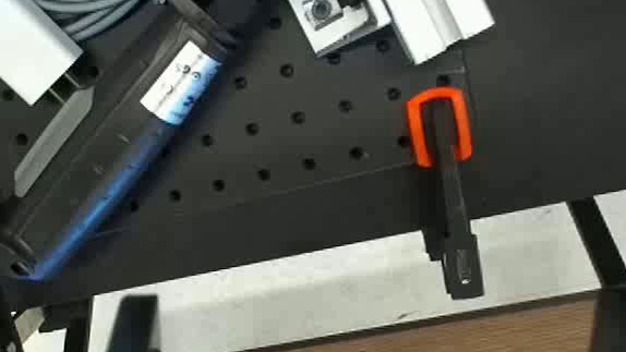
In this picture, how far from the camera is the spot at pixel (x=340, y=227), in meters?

0.488 meters from the camera.

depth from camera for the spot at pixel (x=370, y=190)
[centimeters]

Looks like 48.3 centimeters.

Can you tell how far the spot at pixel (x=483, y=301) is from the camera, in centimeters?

I'd say 125.8 centimeters.

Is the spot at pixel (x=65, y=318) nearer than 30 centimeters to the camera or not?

No

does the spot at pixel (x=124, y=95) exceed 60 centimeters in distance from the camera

No

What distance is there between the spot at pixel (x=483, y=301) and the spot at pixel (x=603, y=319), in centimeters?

113.0 centimeters

